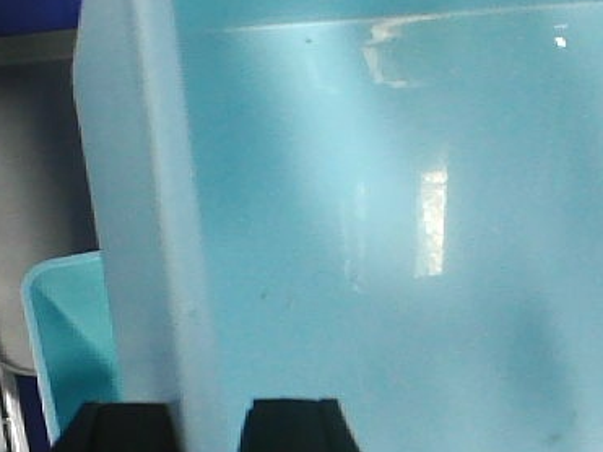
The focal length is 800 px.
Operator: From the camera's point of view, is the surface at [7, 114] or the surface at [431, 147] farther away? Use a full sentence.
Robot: Between the surface at [431, 147] and the surface at [7, 114], the object deeper in the scene is the surface at [7, 114].
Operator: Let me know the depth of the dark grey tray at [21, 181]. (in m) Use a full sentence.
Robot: From the look of it, the dark grey tray at [21, 181] is 0.47 meters from the camera.
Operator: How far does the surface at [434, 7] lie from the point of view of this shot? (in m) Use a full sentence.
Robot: The distance from the camera to the surface at [434, 7] is 0.23 meters.
